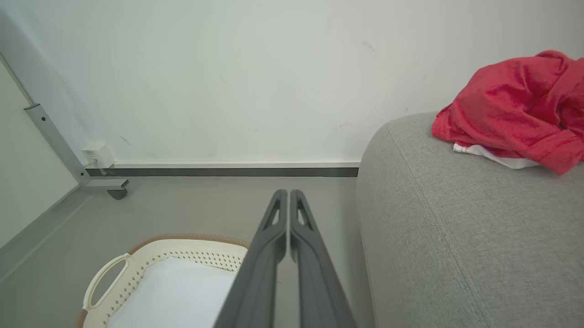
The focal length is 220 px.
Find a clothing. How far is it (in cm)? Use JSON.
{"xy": [513, 113], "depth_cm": 24.2}
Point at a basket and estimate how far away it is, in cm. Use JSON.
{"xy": [216, 251], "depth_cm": 50.0}
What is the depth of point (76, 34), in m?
0.647
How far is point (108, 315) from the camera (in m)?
0.403
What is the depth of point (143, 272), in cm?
48.8
